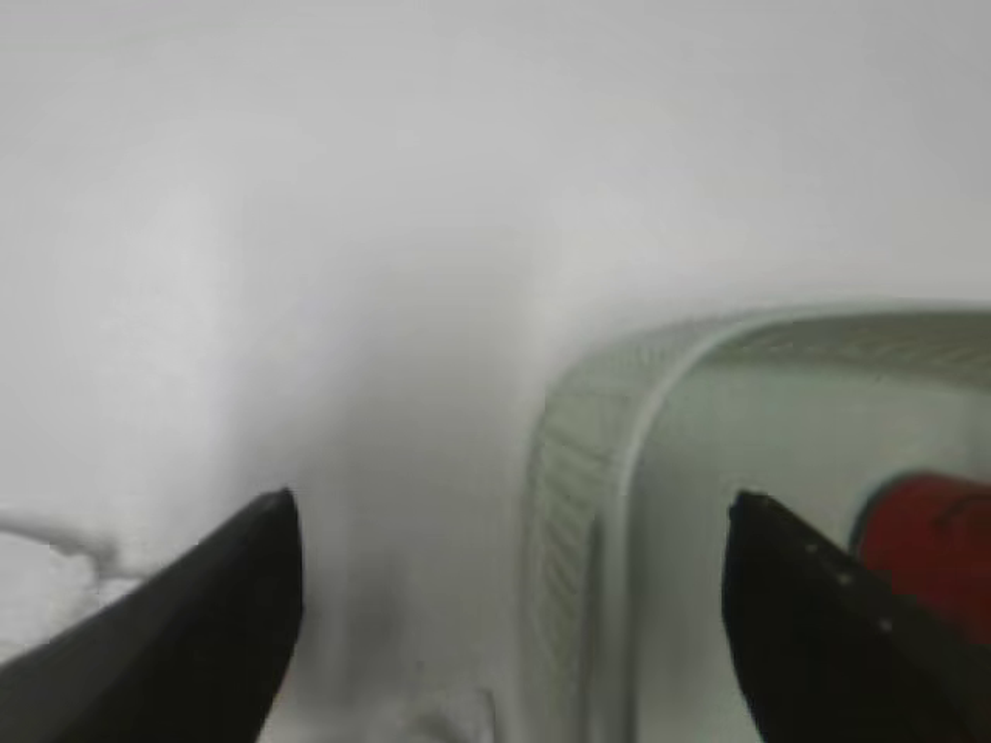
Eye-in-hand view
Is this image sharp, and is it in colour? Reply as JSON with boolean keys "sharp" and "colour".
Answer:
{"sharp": false, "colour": true}
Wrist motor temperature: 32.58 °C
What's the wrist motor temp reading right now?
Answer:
32.58 °C
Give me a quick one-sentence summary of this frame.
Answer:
A blurry close-up of a pale surface with a light greenish, round-cornered container at the right holding something red, and dark gripper fingertips at the lower edges.
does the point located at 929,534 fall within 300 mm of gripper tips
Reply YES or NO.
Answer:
YES
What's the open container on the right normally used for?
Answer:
Holding or storing items
